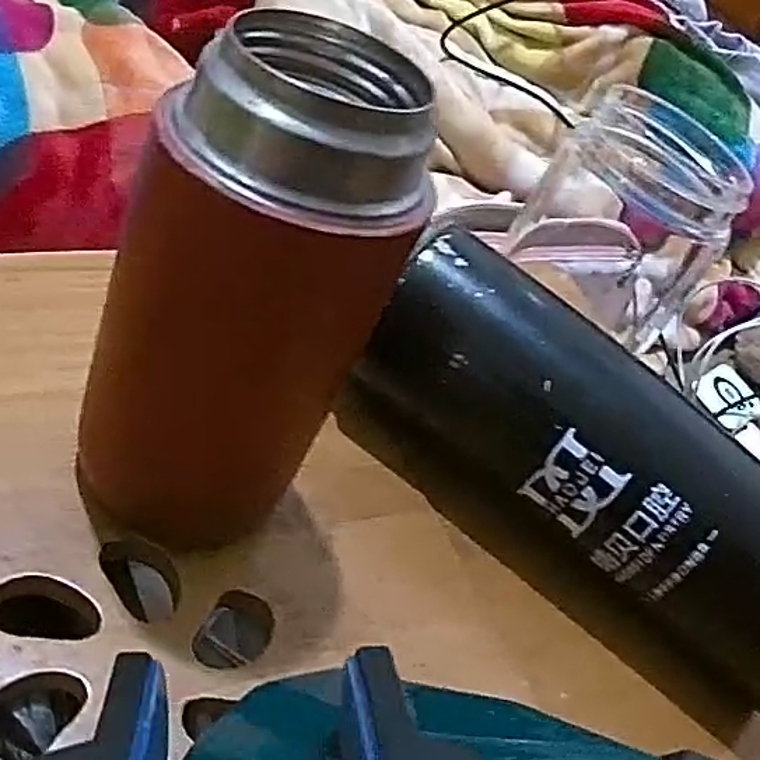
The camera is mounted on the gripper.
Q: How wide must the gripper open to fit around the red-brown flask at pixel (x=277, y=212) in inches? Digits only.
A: 2.2
